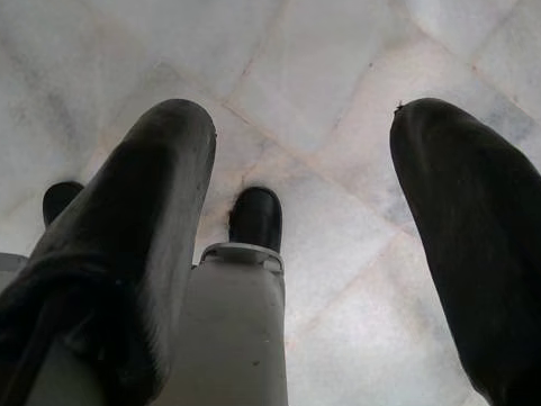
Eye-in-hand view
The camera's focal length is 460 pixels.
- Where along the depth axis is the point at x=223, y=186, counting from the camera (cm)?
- 63.4 cm
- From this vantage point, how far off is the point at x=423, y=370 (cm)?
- 67.4 cm
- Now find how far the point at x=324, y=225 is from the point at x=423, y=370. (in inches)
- 10.5 in
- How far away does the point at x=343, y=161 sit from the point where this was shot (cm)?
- 63.5 cm
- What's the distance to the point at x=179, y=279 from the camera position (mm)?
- 81 mm
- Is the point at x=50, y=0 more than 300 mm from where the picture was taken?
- yes
